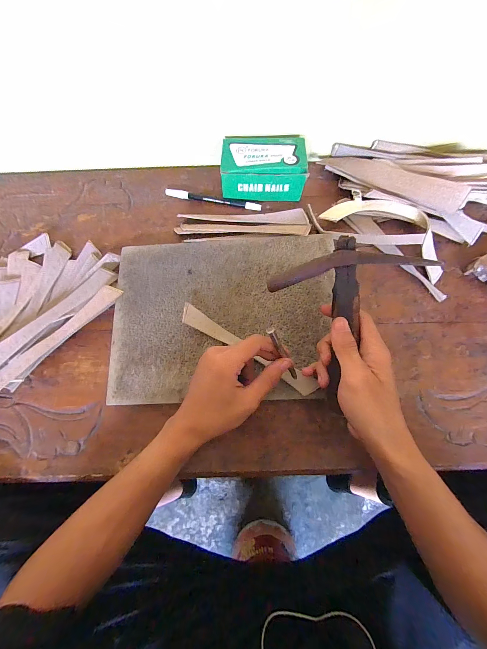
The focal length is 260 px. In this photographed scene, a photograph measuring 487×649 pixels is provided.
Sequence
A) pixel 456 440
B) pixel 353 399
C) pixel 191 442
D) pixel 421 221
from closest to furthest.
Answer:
1. pixel 353 399
2. pixel 191 442
3. pixel 456 440
4. pixel 421 221

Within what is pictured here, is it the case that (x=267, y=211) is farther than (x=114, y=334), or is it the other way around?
(x=267, y=211)

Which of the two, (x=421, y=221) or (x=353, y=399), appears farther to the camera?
(x=421, y=221)

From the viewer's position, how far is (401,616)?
0.291 m

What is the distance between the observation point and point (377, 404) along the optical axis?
218 millimetres

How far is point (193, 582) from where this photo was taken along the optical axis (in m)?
0.354

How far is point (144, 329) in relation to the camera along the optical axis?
32.7 cm

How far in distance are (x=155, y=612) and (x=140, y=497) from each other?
0.205 meters

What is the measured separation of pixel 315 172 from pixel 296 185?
0.083 meters

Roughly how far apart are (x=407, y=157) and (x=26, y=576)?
67.6 centimetres

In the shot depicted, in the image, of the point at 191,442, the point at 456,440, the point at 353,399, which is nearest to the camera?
the point at 353,399

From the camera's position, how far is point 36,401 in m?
0.321

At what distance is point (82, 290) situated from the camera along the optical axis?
336mm

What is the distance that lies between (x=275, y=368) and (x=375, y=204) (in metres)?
0.286

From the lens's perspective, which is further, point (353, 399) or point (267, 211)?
point (267, 211)

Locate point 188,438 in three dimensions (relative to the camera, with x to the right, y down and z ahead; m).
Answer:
(-0.051, 0.107, 0.244)

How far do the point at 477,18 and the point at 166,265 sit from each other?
0.722 m

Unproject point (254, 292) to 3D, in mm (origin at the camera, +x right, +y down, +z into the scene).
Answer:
(15, -43, 341)

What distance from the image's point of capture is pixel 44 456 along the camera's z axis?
30.4cm

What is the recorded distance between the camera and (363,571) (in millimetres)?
330

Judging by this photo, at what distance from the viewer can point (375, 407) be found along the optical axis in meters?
0.218

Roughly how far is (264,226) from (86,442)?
36.5 centimetres

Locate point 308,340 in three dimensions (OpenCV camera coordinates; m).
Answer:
(0.081, 0.018, 0.321)
